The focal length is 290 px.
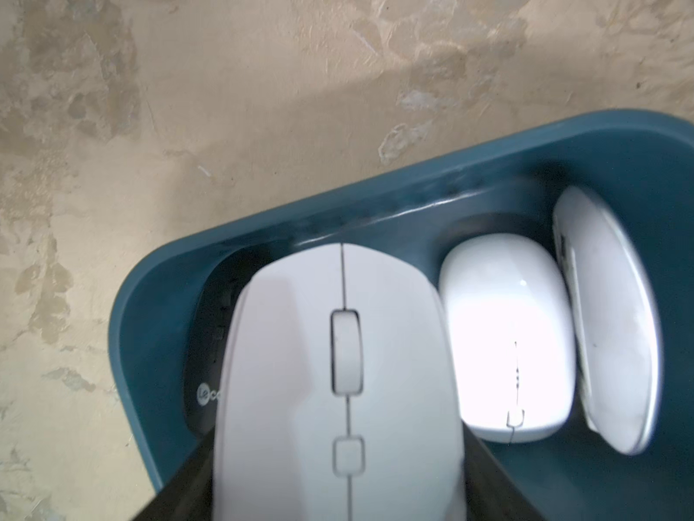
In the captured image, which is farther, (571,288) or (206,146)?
(206,146)

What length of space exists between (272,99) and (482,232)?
0.131 meters

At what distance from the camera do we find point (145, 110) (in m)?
0.161

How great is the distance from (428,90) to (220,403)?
0.502 ft

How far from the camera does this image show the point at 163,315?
5.42 inches

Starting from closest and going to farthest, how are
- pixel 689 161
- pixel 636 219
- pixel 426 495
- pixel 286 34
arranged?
1. pixel 426 495
2. pixel 689 161
3. pixel 636 219
4. pixel 286 34

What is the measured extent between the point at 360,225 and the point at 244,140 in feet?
0.256

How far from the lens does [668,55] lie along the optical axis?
0.441 feet

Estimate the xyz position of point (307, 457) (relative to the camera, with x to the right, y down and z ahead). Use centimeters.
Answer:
(-0.8, 3.8, 6.1)

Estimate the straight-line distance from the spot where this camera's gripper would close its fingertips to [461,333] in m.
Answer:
0.073

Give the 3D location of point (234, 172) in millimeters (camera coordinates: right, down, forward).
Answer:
(-64, -47, 163)

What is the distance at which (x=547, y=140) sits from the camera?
97mm

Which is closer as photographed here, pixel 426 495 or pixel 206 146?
pixel 426 495

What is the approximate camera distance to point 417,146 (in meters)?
0.151

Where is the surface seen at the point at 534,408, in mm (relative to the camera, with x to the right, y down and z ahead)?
(87, 64, 138)

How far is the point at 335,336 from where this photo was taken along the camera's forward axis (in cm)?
6.7

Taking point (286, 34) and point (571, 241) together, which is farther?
point (286, 34)

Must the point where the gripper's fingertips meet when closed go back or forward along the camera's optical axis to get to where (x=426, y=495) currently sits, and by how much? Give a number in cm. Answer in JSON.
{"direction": "back", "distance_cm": 3.2}

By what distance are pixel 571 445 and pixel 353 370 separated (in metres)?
0.173

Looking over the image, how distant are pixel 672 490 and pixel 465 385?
0.091 m

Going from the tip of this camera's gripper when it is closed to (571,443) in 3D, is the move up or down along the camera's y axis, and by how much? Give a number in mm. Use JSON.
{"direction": "down", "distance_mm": 46}

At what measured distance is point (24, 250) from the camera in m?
0.184

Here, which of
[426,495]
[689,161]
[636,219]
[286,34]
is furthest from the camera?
[286,34]

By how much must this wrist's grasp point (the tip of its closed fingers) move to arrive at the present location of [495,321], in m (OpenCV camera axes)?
(0.071, -0.022, 0.041)

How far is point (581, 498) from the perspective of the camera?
0.144 meters

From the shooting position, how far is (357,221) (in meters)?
0.160

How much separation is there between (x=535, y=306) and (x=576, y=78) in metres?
0.104
